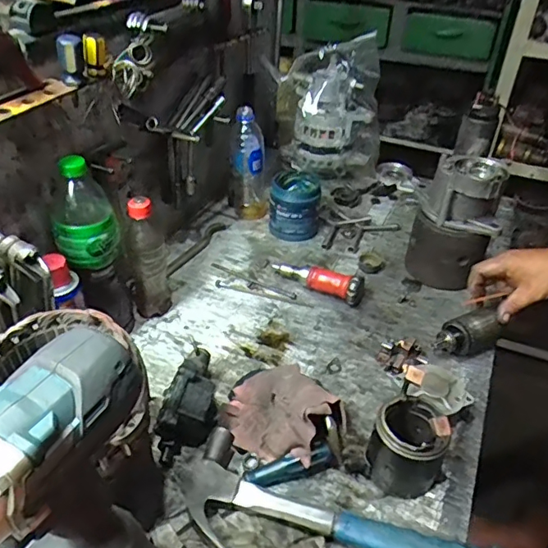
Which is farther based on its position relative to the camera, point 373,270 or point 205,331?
point 373,270

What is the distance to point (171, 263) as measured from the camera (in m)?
0.882

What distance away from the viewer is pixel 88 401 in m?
0.275

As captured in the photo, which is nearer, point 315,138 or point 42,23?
point 42,23

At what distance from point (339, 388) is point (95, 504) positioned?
1.336 feet

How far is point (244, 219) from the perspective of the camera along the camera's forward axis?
1034mm

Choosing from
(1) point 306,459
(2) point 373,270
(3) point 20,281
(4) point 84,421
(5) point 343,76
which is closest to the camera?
(4) point 84,421

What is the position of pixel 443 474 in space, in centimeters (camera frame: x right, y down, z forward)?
(20.0, 23.6, 60.7)

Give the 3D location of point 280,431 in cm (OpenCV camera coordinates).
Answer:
(0.8, 18.7, 61.0)

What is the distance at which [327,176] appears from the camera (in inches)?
45.82

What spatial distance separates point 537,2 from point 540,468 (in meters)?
1.304

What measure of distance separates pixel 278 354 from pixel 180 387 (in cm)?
19.6

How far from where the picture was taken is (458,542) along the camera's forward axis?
535mm

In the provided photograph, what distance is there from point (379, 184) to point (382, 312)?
0.410 meters

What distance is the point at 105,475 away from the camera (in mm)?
424

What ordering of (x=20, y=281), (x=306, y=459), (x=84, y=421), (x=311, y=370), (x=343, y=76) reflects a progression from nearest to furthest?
1. (x=84, y=421)
2. (x=20, y=281)
3. (x=306, y=459)
4. (x=311, y=370)
5. (x=343, y=76)

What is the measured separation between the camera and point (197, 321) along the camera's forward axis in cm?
79.3

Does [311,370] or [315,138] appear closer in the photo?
[311,370]

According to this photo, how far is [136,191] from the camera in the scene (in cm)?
81.2

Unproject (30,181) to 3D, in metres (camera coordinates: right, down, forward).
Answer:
(-0.287, -0.109, 0.607)

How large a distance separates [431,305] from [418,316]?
38mm

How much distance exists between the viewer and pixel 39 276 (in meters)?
0.495

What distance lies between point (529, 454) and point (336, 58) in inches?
51.03
